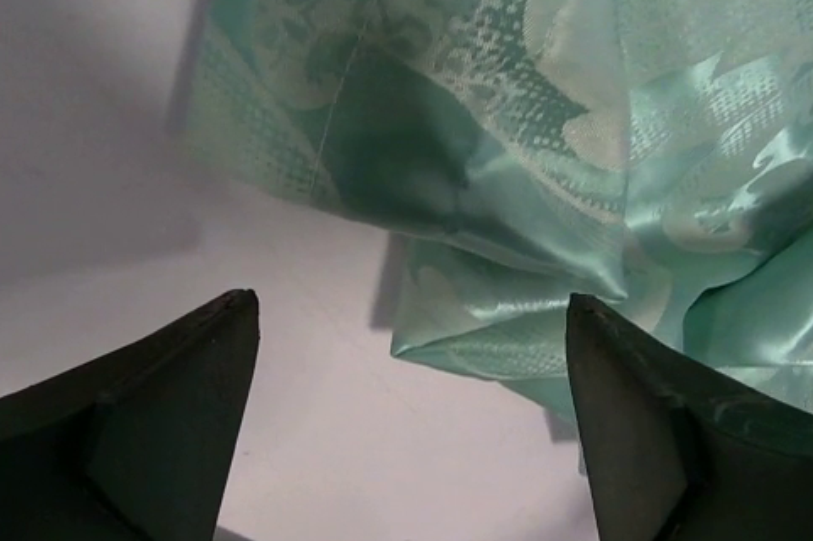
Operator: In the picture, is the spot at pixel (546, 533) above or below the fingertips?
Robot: below
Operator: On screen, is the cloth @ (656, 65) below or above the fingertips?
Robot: above
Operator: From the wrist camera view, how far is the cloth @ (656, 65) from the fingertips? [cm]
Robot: 9.2
